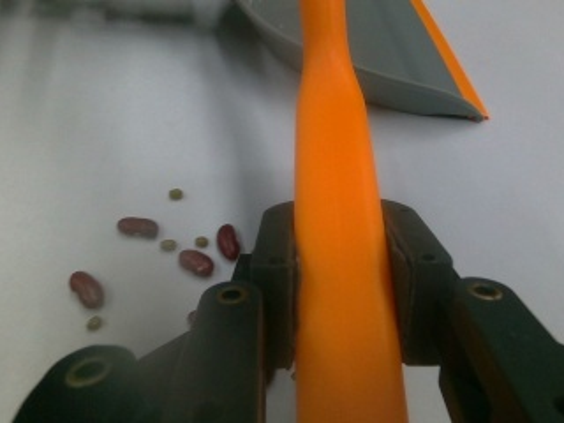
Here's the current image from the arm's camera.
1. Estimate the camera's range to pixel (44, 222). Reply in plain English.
From the lens, pixel (44, 222) is about 6.2in away.
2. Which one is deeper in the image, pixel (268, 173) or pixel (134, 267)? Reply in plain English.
Comparing pixel (134, 267) with pixel (268, 173), the object at greater depth is pixel (268, 173).
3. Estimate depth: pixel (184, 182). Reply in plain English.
The depth at pixel (184, 182) is 6.9in.
